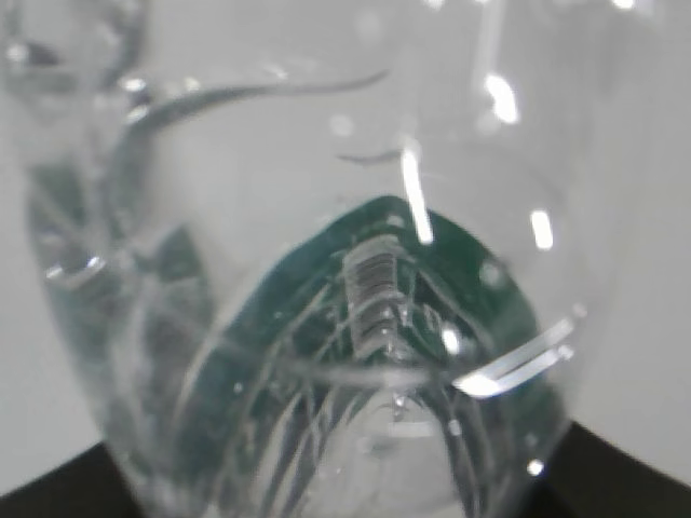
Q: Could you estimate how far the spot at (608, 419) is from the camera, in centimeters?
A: 29.1 centimeters
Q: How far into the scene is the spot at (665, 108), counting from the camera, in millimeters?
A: 307 millimeters
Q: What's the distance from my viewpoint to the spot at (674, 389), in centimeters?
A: 28.1 centimeters
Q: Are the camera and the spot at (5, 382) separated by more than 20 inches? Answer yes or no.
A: no
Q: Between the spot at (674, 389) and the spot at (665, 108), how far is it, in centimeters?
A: 15.7 centimeters
